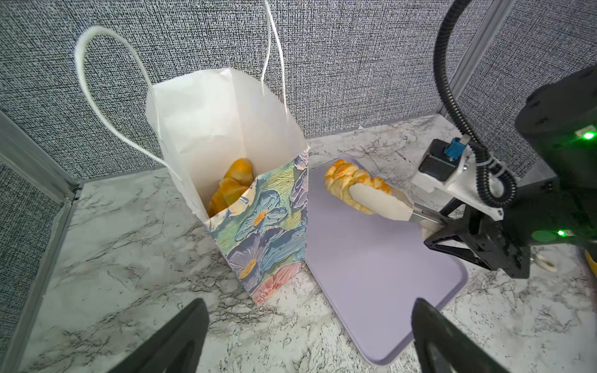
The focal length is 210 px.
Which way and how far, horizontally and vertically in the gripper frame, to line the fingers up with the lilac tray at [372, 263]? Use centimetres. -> Right by 13.1 centimetres, down by 21.5 centimetres
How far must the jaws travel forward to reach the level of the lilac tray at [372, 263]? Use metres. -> 0.245 metres
